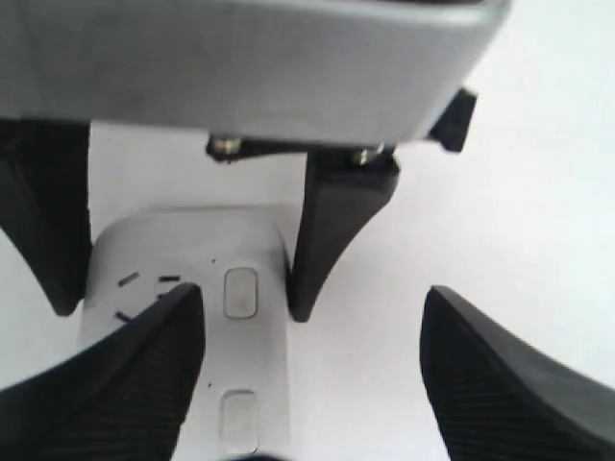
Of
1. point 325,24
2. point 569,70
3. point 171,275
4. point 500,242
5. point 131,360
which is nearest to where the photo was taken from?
point 325,24

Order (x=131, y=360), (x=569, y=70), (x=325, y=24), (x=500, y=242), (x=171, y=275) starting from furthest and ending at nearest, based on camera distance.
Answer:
(x=569, y=70)
(x=500, y=242)
(x=171, y=275)
(x=131, y=360)
(x=325, y=24)

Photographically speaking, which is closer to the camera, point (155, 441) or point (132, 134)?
point (155, 441)

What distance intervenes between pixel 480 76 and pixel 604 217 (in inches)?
3.23

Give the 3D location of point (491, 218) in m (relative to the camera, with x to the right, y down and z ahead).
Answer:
(0.077, 0.003, 0.198)

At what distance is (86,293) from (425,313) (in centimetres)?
11.8

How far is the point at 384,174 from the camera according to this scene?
13.1cm

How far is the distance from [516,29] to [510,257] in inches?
4.57

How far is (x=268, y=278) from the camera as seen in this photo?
17.1 centimetres

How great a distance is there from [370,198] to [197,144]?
107mm

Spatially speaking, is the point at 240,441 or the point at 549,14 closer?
the point at 240,441

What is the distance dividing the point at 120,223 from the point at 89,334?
1.62 inches

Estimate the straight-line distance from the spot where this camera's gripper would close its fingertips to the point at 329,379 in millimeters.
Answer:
64

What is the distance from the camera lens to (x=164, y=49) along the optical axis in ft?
0.190

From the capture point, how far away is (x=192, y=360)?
0.111 meters

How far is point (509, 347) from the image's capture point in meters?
0.086

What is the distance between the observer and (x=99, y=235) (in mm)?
178

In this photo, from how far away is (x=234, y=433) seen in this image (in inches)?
5.91

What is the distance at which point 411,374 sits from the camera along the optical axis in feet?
0.578

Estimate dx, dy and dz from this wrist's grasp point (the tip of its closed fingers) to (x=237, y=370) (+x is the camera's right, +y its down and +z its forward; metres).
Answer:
(-0.024, 0.019, 0.037)

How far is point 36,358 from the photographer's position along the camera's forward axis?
0.179 m

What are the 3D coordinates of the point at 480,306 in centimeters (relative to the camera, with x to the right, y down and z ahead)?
(6.7, 3.7, 18.4)

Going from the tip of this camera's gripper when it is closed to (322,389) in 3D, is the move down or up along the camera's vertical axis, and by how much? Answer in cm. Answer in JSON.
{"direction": "down", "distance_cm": 3.2}

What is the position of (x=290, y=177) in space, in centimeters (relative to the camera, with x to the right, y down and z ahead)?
(-0.7, -1.4, 20.6)

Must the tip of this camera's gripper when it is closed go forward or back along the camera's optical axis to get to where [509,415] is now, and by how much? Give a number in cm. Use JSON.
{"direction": "back", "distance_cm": 4.6}

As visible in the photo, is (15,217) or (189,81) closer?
(189,81)

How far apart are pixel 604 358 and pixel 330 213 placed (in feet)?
0.402
